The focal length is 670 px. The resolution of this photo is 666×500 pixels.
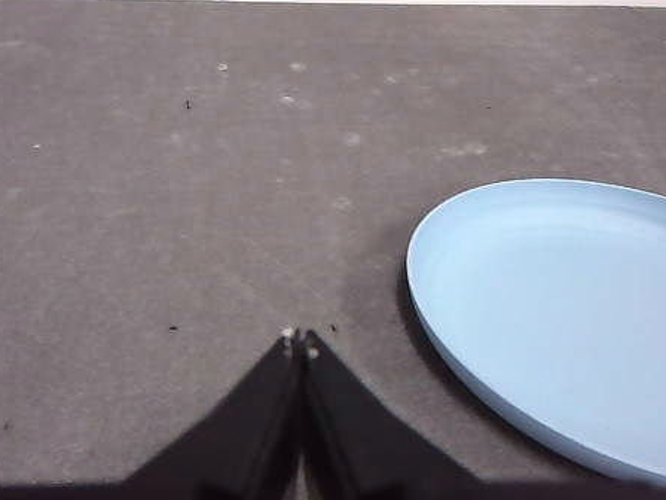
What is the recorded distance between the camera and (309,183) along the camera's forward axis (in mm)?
419

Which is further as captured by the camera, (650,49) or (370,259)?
(650,49)

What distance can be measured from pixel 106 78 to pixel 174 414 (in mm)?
358

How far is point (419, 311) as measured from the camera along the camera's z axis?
0.951ft

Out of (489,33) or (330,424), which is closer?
(330,424)

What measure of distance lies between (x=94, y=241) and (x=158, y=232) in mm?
33

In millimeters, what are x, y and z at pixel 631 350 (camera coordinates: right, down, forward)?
(132, 44, 312)

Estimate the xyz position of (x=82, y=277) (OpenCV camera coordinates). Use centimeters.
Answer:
(-12.3, 1.4, 32.7)

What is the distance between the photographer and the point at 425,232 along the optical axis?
33.9cm

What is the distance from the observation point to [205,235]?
0.364 m

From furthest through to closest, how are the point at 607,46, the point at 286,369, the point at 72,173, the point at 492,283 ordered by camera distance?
the point at 607,46 → the point at 72,173 → the point at 492,283 → the point at 286,369

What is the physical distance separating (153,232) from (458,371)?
7.08 inches

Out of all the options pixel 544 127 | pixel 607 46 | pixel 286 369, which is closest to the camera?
pixel 286 369

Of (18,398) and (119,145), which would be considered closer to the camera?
(18,398)

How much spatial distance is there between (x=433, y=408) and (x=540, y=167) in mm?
240

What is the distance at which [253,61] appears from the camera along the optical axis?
0.585 metres

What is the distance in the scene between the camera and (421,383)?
11.41 inches

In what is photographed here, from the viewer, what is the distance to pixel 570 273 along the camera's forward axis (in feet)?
1.165

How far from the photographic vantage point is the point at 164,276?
332 mm

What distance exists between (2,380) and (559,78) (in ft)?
1.687

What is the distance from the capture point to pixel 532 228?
0.380 meters

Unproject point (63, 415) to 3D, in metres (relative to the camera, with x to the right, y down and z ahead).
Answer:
(-0.104, 0.064, 0.259)

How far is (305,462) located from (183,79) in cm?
47.5
